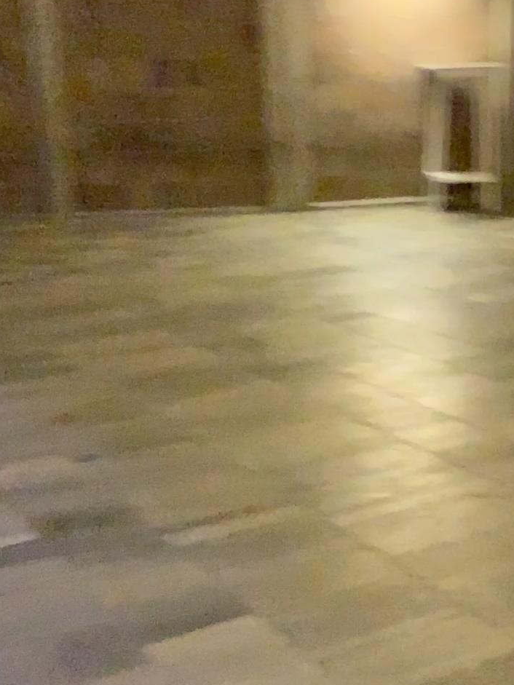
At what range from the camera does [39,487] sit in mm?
3779

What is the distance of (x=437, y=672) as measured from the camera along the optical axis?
2.53m

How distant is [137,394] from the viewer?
4.71 metres

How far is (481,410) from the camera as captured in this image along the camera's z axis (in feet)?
14.0

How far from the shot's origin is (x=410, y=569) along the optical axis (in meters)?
3.04

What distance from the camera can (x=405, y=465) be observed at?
149 inches

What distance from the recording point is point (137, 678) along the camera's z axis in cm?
258

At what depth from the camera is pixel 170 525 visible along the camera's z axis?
3414mm

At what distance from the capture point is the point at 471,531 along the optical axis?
3251 millimetres
